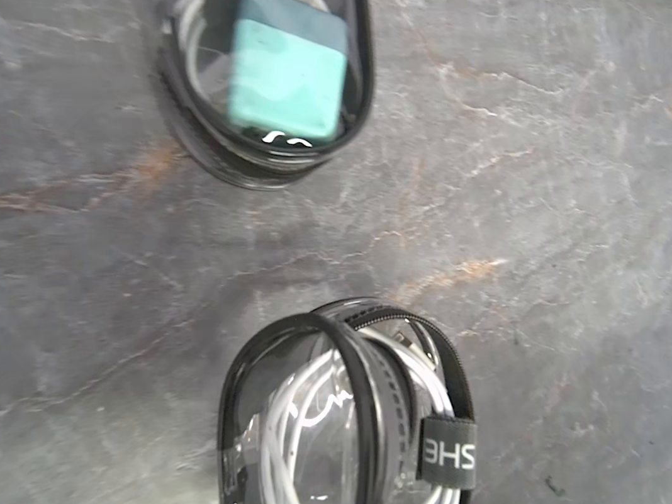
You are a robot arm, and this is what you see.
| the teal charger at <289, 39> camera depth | 0.154 m |
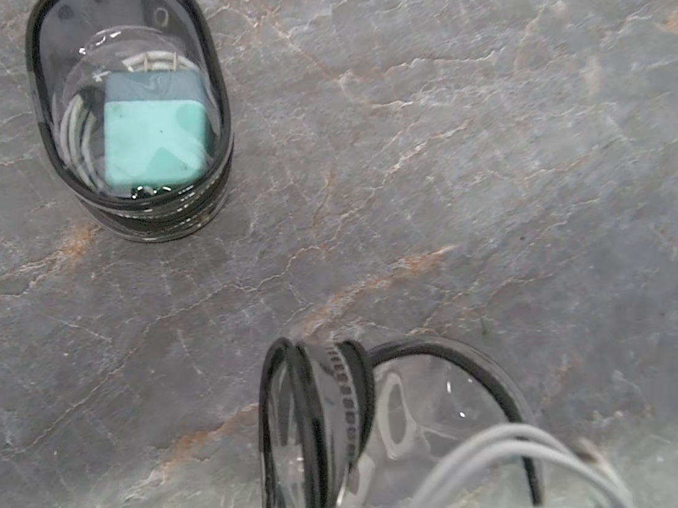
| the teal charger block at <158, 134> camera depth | 0.169 m |
